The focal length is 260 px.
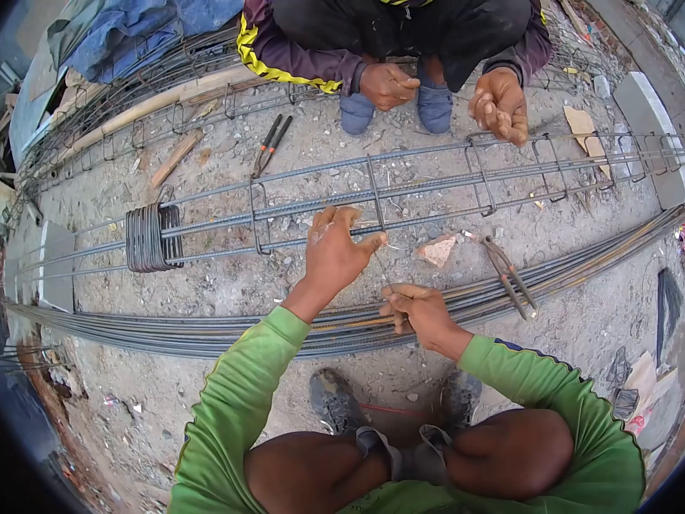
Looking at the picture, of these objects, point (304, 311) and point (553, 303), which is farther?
point (553, 303)

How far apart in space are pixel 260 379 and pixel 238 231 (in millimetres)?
462

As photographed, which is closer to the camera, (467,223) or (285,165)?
(467,223)

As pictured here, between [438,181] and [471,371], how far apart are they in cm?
33.9

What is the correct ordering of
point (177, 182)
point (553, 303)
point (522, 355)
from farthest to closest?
point (177, 182), point (553, 303), point (522, 355)

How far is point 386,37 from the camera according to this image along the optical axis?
15.84 inches

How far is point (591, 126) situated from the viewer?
1.762 feet

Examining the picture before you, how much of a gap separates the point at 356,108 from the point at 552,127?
0.649 m

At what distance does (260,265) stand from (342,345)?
0.282 metres

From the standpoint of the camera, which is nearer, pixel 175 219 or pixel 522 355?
pixel 522 355

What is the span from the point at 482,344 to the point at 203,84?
1.028 metres

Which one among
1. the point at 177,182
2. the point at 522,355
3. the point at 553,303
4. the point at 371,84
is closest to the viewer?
the point at 522,355

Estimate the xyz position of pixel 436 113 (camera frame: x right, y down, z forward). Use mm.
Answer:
(260, -392, 616)

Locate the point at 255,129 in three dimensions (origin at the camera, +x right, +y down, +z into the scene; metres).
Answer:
(-0.276, -0.383, 0.710)

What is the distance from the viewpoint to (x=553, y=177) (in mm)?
579

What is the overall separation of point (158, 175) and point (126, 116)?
39.1cm

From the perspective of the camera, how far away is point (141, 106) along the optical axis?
668mm

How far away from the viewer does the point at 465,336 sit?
13.75 inches

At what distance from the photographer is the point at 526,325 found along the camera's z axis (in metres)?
0.537

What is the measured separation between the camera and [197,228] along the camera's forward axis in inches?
18.37

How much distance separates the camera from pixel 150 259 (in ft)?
1.526

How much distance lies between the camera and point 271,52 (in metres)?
0.337

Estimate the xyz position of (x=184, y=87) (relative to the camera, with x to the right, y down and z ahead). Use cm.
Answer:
(-58.5, -57.1, 66.6)
